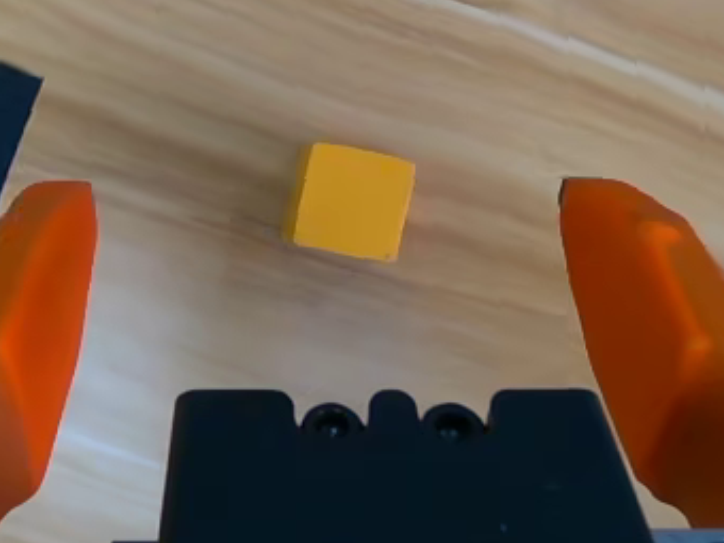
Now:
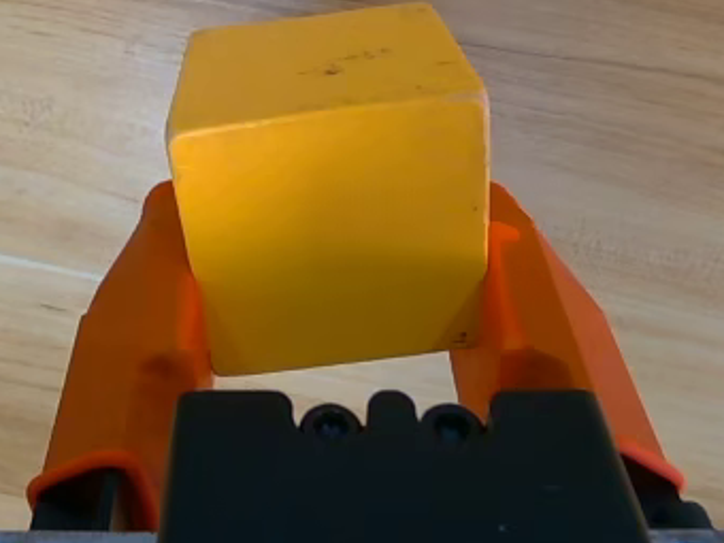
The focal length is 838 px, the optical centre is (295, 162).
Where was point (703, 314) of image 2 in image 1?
hidden
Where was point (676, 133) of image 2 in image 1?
[525, 355]
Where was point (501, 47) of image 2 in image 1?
[408, 282]
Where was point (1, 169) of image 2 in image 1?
hidden
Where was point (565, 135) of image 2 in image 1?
[450, 350]
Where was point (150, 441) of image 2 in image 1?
on the gripper
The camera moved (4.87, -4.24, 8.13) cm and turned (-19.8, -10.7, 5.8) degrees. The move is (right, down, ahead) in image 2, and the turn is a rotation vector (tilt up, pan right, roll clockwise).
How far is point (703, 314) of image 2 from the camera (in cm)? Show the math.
In image 1: hidden, so can't triangulate
Estimated depth ~ 26.1 cm
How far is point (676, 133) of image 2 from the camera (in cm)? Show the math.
In image 1: (525, 355)
Lens distortion: small
Without the rotation = (525, 355) rotated by (19.8, 10.7, -5.8) degrees = (706, 31)
Shift in y = 31 - 133 = -102 px
Pixels from centre = 31 - 162 = -131 px
Depth = (focal length * move down - pixels from centre * move ahead) / shift = (838 * (-4.24) - (-131) * 8.13) / (-102) = (-3553.12 - (-1065.03)) / (-102) = -2488.09 / (-102) = 24.4 cm
